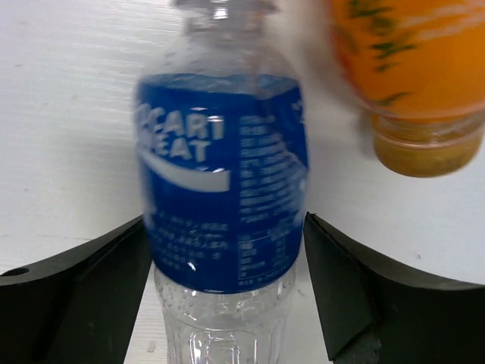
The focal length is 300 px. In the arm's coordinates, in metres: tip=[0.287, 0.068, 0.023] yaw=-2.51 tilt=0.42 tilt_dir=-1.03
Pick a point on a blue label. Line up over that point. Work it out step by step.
Blue label: pixel (224, 151)
Where the gripper would land: (230, 205)
Offset right in the picture ≈ -0.001 m
Offset up in the picture ≈ 0.053 m
Picture right, in the arm's axes = (cos(yaw), sin(yaw)) = (cos(-2.51), sin(-2.51)) = (-0.807, -0.590)
Picture up, in the arm's axes = (-sin(yaw), cos(yaw)) = (0.590, -0.807)
Move = offset right × picture right + offset up × picture up = -0.001 × (-0.807, -0.590) + 0.053 × (0.590, -0.807) = (0.032, -0.042) m
New position = tip + move = (0.287, 0.068) + (0.032, -0.042) = (0.319, 0.026) m
Length of the move = √(0.032² + (-0.042)²) = 0.053 m
Lined up before the move (within 0.02 m)? 0.053 ≥ 0.02, so no
